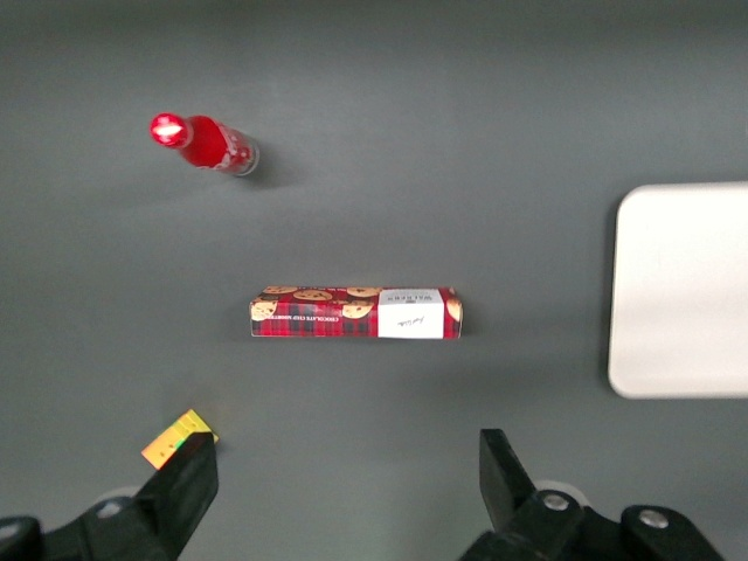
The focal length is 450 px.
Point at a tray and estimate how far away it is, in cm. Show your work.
Position in the image: (684, 292)
Edge pixels: (677, 185), (677, 397)
Apparent span = 397 − 185 = 212 px
True span ≈ 27.0 cm
Depth = focal length × true span ÷ apparent span = 450 × 27.0 ÷ 212 = 57.3 cm
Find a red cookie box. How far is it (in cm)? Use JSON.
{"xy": [354, 312], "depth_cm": 49.2}
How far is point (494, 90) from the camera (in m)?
0.532
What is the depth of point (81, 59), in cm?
53.9
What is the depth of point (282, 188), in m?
0.558
